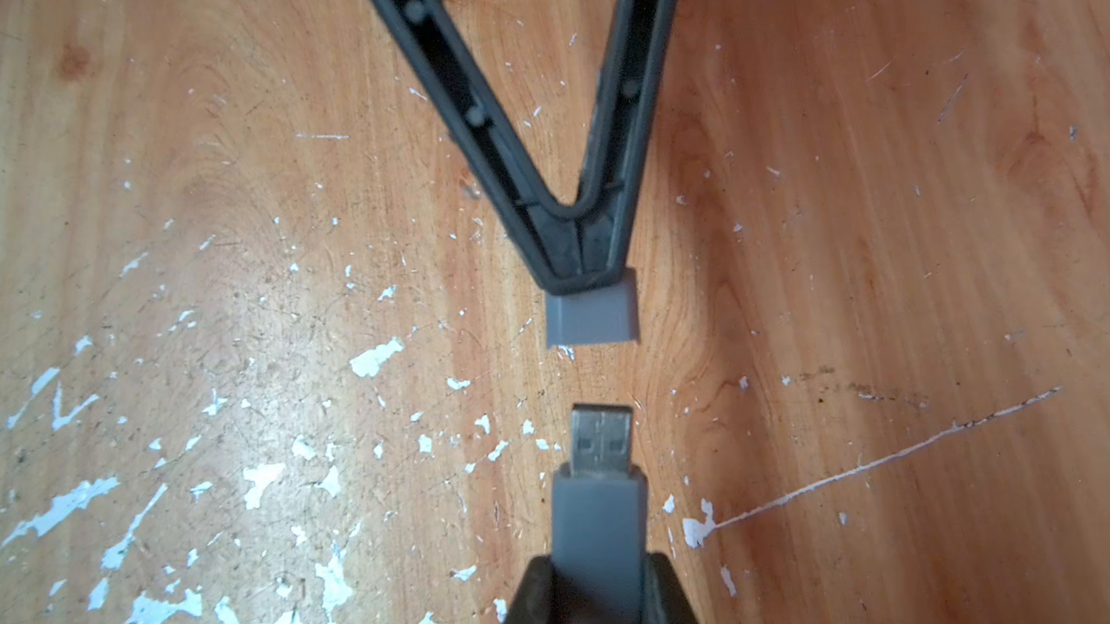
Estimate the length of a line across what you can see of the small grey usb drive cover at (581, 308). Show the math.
Real span ≈ 1.8 cm
Edge pixels: (546, 311), (636, 304)
Span in pixels = √((636 − 546)² + (311 − 304)²) = 90 px
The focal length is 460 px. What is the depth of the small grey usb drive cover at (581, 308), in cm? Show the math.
Distance from the camera = focal length × real span ÷ span in pixels = 460 × 1.8 ÷ 90 = 9.2 cm
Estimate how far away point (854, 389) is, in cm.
20.0
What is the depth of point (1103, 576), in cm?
19.4
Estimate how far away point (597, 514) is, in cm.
9.4
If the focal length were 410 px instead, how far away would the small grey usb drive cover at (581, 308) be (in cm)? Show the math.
Distance from the camera = focal length × real span ÷ span in pixels = 410 × 1.8 ÷ 90 = 8.2 cm
